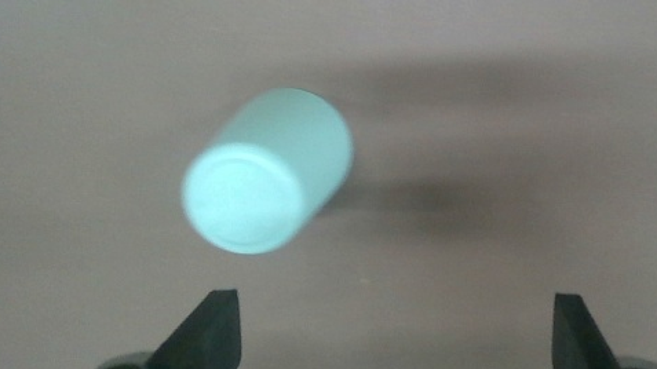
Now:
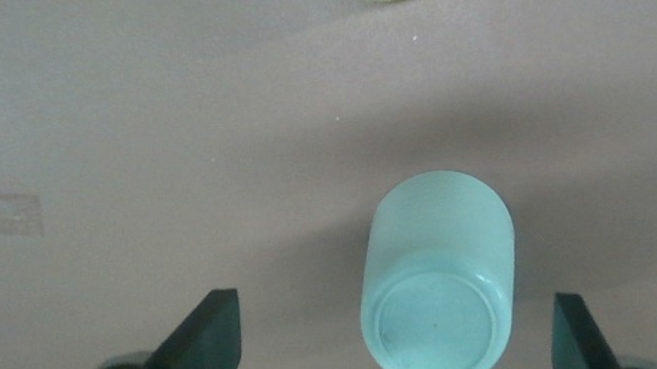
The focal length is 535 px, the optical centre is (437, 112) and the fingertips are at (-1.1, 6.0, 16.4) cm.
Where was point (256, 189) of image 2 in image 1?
[140, 76]
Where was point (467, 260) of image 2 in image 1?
[284, 162]
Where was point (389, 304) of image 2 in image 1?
[205, 179]
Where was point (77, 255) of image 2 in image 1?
out of view
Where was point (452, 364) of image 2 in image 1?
[250, 234]
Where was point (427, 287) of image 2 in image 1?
[242, 174]
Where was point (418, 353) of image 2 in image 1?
[224, 221]
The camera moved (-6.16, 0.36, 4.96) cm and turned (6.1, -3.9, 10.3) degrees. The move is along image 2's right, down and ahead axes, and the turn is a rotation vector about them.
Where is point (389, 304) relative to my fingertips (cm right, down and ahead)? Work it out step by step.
Match in image 1: (205, 179)
Lens distortion: small
Without the rotation = (205, 179) rotated by (-6.1, 3.9, -10.3) degrees = (263, 272)
Disparity in x = 263 - 389 = -126 px
Pixels from centre = 263 - 437 = -174 px
Depth = (focal length * move right - pixels from centre * move ahead) / disparity = (535 * (-6.16) - (-174) * 4.96) / (-126) = (-3295.6 - (-863.04)) / (-126) = -2432.56 / (-126) = 19.3 cm
Right of the camera = (x - centre x) * depth / focal length = (389 - 437) * 19.3 / 535 = -1.7 cm
Down from the camera = (y - centre y) * depth / focal length = (304 - 112) * 19.3 / 535 = 6.9 cm
From the fingertips = (right, down, depth) - fingertips = (-1.7, 6.9, 19.3) - (-1.1, 6.0, 16.4) = (-0.6, 0.9, 2.9) cm
If I closed now, would that point be between the fingertips? no
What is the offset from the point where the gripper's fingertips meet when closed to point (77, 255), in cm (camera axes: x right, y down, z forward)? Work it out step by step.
Match in image 1: out of view, so can't triangulate
Estimated depth ~ 28.4 cm
Right of the camera ~ -19.3 cm
Down from the camera ~ 7.7 cm
From the fingertips = (right, down, depth) - fingertips = (-19.3, 7.7, 28.4) - (-1.1, 6.0, 16.4) = (-18.2, 1.7, 12.0) cm
If I closed now, would that point be between the fingertips? no
